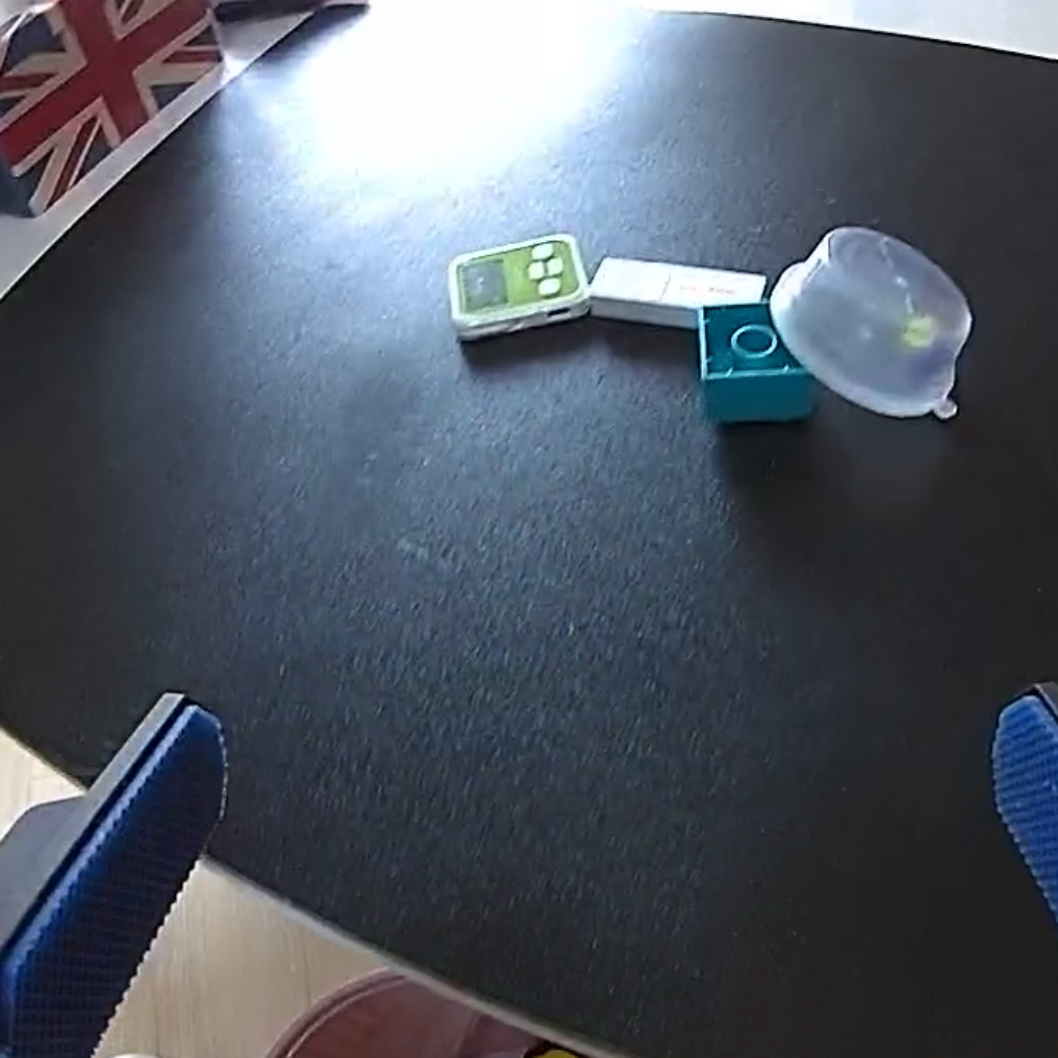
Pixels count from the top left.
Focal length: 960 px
Input: Is the teal block small enough across to fit a 5 centimetres opening? (yes/no)
Output: yes
Input: Quick one: depth of the teal block? Roughly is fine. Write numbers in words.
Output: twenty-six centimetres
Input: The Union Jack box located at (x=69, y=77) to the teal block located at (x=746, y=374), how far? Roughly is fine. Write numbers in words.
Output: forty centimetres
Input: What is the distance between the camera and the Union Jack box? Roughly is fine. Write numbers in words.
Output: forty-three centimetres
